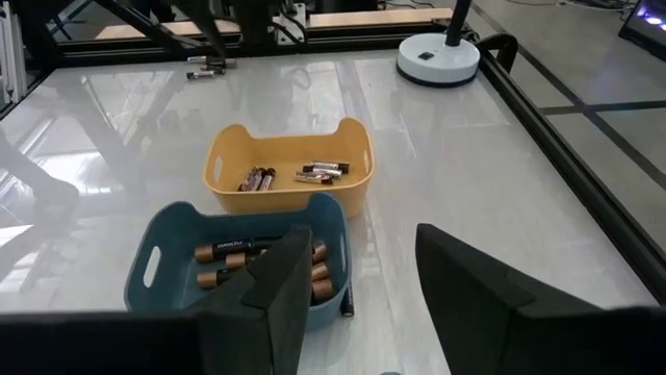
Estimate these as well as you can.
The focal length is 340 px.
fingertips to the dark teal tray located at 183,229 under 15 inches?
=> yes
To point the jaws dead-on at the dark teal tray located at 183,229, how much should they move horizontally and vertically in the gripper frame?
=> left 5.5 inches; down 3.2 inches
